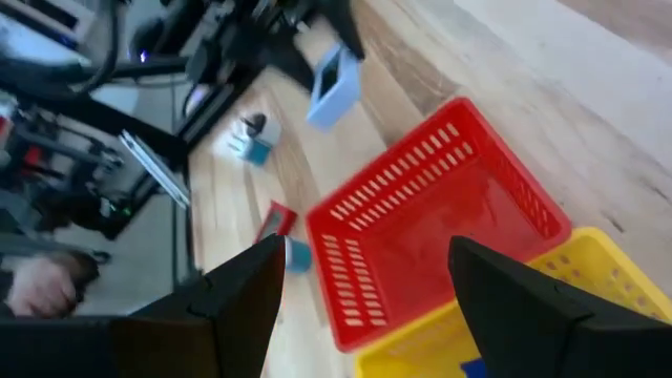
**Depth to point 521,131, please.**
In this image, the depth of point 521,131 is roughly 0.249 m.

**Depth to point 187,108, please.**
In this image, the depth of point 187,108 is roughly 0.622 m.

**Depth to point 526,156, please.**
In this image, the depth of point 526,156 is roughly 0.241 m.

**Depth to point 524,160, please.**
In this image, the depth of point 524,160 is roughly 0.241 m.

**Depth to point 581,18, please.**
In this image, the depth of point 581,18 is roughly 0.248 m.

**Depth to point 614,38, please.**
In this image, the depth of point 614,38 is roughly 0.229 m.

